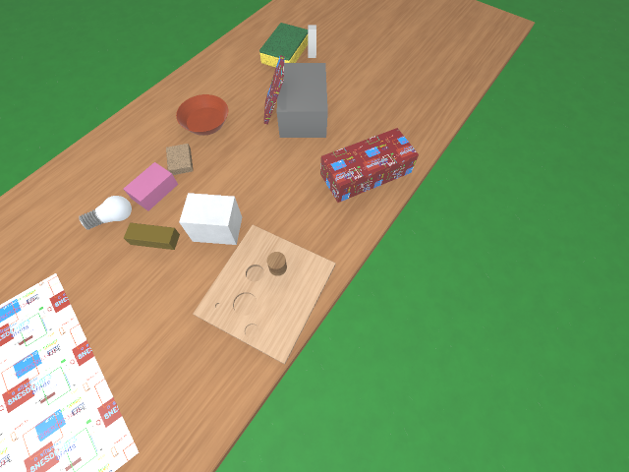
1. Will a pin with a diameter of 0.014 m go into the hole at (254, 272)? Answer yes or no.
Yes.
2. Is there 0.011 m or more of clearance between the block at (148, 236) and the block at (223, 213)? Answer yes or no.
Yes.
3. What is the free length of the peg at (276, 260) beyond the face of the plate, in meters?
0.029
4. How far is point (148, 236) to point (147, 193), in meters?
0.078
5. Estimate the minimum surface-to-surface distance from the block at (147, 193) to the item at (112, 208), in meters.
0.009
